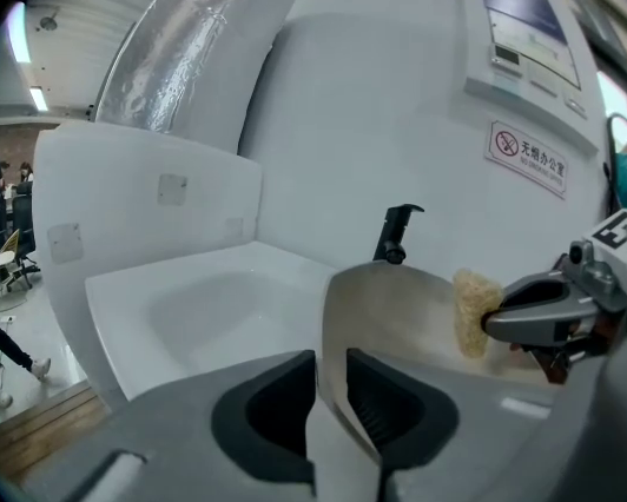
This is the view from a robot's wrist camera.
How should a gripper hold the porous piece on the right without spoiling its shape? Grip it gently but firmly, since it looks soft and could be squashed by a hard squeeze.
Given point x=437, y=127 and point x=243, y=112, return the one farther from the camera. point x=243, y=112
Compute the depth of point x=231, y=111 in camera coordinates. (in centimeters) 39.3
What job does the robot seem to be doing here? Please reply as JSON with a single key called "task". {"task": "cleaning a sink basin with a sponge"}
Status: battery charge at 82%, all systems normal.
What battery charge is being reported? The battery charge is reported as 82%.
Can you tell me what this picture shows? A wide-angle view past dark gripper fingers shows a white sink with a black faucet, another gripper holding a yellowish sponge on the right, and a sign on the wall behind.
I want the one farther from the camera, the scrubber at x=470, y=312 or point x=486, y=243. point x=486, y=243
